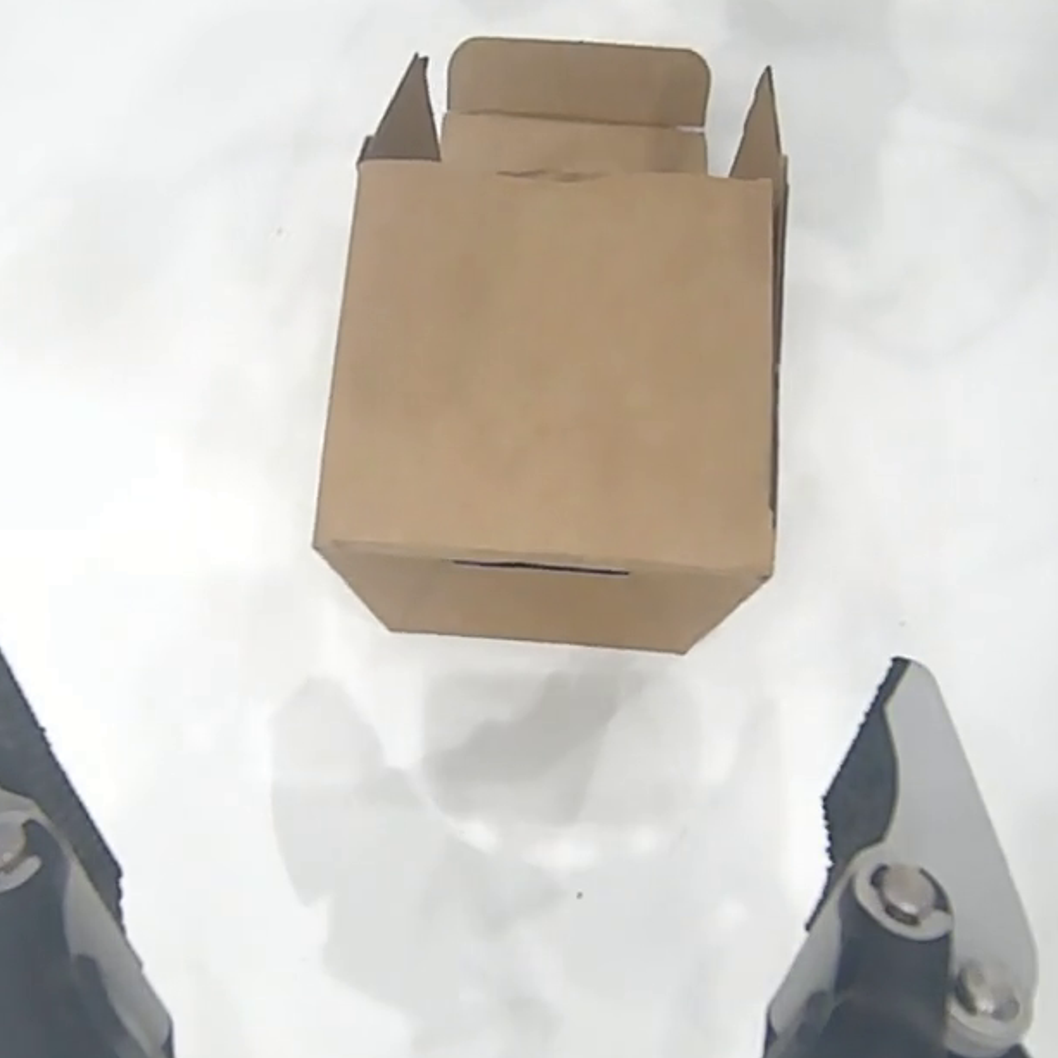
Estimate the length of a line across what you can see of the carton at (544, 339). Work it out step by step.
Real size ≈ 8.1 cm
Endpoints: (338, 324), (779, 358)
Size in pixels = √((779 - 338)² + (358 - 324)²) = 442 px
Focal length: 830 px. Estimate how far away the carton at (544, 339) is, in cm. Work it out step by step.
Depth = focal length × real size / size in pixels = 830 × 8.1 / 442 = 15.2 cm
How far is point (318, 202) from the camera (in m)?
0.252
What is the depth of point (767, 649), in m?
0.217
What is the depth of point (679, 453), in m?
0.146
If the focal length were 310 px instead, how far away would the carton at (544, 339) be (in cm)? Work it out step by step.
Depth = focal length × real size / size in pixels = 310 × 8.1 / 442 = 5.7 cm
